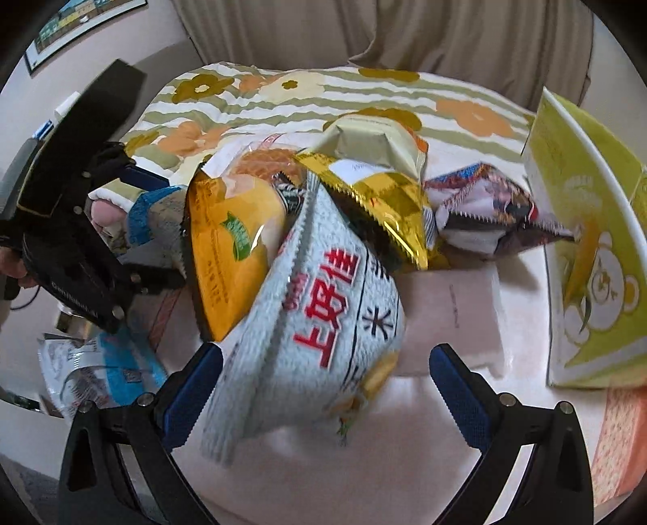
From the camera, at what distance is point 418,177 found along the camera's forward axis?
176 millimetres

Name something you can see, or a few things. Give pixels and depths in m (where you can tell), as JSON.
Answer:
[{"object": "dark patterned packet", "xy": [493, 214], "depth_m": 0.114}, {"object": "gold packet", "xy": [384, 202], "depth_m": 0.105}, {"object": "bear", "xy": [610, 286]}, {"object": "pink box", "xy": [619, 436]}, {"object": "white packet bearing red characters", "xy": [324, 323]}, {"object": "pale green packet", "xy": [372, 141], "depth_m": 0.190}]

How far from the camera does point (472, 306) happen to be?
13.4 centimetres

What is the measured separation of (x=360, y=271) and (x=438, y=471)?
0.146 metres

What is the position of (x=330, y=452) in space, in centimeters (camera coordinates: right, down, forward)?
(0.4, 11.5, 13.0)

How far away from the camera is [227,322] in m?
0.099

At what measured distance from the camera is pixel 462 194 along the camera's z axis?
133 millimetres

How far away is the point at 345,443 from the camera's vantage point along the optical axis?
5.19 inches

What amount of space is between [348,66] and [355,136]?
1.189 m

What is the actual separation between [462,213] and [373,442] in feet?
0.494

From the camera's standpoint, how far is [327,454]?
0.129 meters

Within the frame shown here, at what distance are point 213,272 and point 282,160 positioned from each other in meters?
0.163

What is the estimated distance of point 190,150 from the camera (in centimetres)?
61.6

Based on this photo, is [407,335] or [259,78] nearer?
[407,335]

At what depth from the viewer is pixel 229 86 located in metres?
0.799

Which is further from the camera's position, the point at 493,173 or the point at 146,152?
the point at 146,152

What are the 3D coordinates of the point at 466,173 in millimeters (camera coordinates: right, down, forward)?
(106, -75, 150)

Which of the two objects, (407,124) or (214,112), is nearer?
(407,124)
